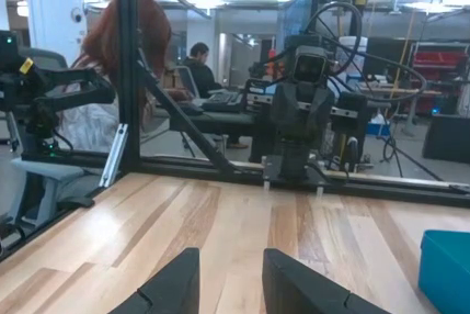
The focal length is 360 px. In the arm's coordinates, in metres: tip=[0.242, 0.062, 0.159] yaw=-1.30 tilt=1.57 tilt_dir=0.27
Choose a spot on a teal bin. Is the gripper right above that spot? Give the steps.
Teal bin: pixel (458, 286)
Going straight down, the gripper lands: below the image
Offset right in the image ≈ 0.259 m
Offset up in the image ≈ 0.201 m
Image right, in the arm's axes = (cos(yaw), sin(yaw)) = (cos(-1.30), sin(-1.30)) = (0.267, -0.964)
Image up, in the arm's axes = (-sin(yaw), cos(yaw)) = (0.964, 0.267)
Move = offset right × image right + offset up × image up = 0.259 × (0.267, -0.964) + 0.201 × (0.964, 0.267) = (0.263, -0.196) m
Target = tip + move = (0.242, 0.062) + (0.263, -0.196) = (0.505, -0.134) m
Length of the move = √(0.263² + (-0.196)²) = 0.328 m
Lined up (within 0.02 m)? 0.328 ≥ 0.02, so no
